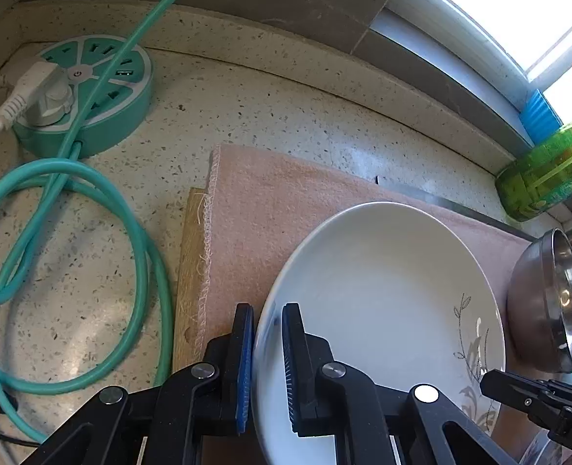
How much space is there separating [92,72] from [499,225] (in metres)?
0.488

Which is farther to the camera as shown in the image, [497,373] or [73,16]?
[73,16]

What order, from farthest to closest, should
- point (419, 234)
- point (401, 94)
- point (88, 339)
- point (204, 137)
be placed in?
point (401, 94), point (204, 137), point (419, 234), point (88, 339)

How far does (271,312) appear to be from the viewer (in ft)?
0.361

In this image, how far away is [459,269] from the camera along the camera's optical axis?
176mm

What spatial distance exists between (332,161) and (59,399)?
10.29 inches

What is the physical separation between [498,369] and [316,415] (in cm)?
17.1

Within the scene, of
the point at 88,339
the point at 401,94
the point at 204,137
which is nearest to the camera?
the point at 88,339

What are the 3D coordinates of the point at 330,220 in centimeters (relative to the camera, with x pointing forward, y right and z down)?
(13.4, 2.0, -0.6)

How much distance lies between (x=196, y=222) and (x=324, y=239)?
6.0 centimetres

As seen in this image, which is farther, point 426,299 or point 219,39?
point 219,39

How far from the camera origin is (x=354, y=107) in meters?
0.299

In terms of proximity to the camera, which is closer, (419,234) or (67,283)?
(67,283)

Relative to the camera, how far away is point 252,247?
0.145m

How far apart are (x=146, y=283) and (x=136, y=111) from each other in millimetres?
119

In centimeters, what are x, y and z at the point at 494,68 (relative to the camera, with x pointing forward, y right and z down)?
(34.6, 34.5, -26.5)

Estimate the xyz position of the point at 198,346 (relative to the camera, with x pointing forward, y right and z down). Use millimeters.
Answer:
(113, -35, 47)

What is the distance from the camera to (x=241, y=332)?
0.097 metres

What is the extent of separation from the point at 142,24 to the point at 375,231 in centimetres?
17.5

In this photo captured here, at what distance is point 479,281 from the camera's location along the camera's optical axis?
6.83 inches

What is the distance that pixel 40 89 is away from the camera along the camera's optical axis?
10.7cm

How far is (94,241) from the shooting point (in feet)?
0.491

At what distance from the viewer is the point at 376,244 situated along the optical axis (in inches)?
6.26
